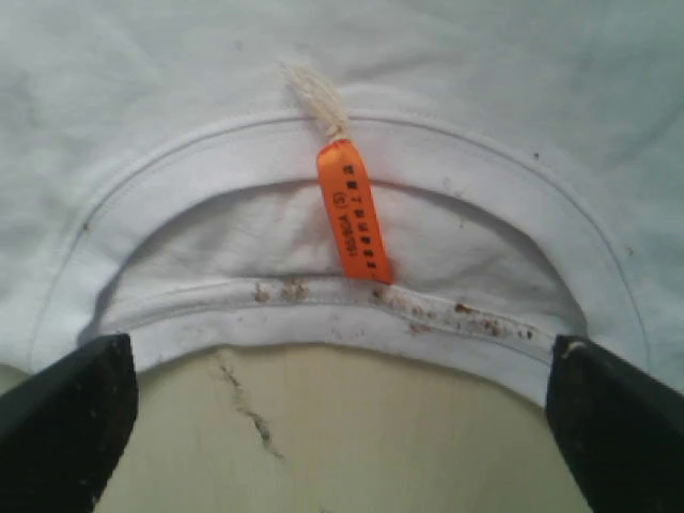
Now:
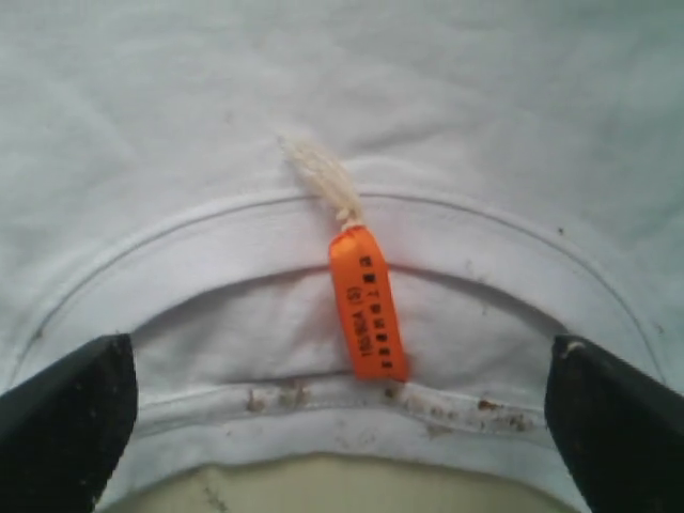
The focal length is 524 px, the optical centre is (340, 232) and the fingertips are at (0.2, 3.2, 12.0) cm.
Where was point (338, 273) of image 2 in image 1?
[325, 179]
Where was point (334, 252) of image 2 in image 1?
[321, 161]
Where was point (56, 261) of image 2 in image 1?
[98, 165]
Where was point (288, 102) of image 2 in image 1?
[291, 33]
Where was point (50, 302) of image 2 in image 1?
[95, 199]
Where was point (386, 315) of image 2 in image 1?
[369, 220]
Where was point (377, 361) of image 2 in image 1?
[363, 261]
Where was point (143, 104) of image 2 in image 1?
[167, 32]
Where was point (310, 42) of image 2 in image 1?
out of view
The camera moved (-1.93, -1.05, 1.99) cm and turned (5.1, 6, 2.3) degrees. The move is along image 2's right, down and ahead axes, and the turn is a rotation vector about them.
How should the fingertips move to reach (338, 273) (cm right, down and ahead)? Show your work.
In image 1: (325, 179)
Lens distortion: small
Corrected for the turn = (325, 179) rotated by (-5.1, -6, -2.3) degrees = (269, 227)
Shift in x = 269 - 338 = -69 px
Pixels from centre = 269 - 340 = -71 px
Depth = (focal length · move right - pixels from centre · move ahead) / shift = (524 · (-1.93) - (-71) · 1.99) / (-69) = (-1011.32 - (-141.29)) / (-69) = -870.03 / (-69) = 12.6 cm
Right of the camera = (x - centre x) · depth / focal length = (338 - 340) · 12.6 / 524 = 0.0 cm
Down from the camera = (y - centre y) · depth / focal length = (273 - 232) · 12.6 / 524 = 1.0 cm
From the fingertips = (right, down, depth) - fingertips = (0.0, 1.0, 12.6) - (0.2, 3.2, 12.0) = (-0.2, -2.2, 0.6) cm
Would the fingertips close on that exact spot? no
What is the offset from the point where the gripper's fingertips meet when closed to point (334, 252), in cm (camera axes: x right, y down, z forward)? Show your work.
In image 1: (321, 161)
Lens distortion: small
Corrected for the turn = (321, 161) rotated by (-5.1, -6, -2.3) degrees = (264, 210)
Shift in x = 264 - 334 = -70 px
Pixels from centre = 264 - 340 = -76 px
Depth = (focal length · move right - pixels from centre · move ahead) / shift = (524 · (-1.93) - (-76) · 1.99) / (-70) = (-1011.32 - (-151.24)) / (-70) = -860.08 / (-70) = 12.3 cm
Right of the camera = (x - centre x) · depth / focal length = (334 - 340) · 12.3 / 524 = -0.1 cm
Down from the camera = (y - centre y) · depth / focal length = (252 - 232) · 12.3 / 524 = 0.5 cm
From the fingertips = (right, down, depth) - fingertips = (-0.1, 0.5, 12.3) - (0.2, 3.2, 12.0) = (-0.3, -2.7, 0.3) cm
Would the fingertips close on that exact spot? no
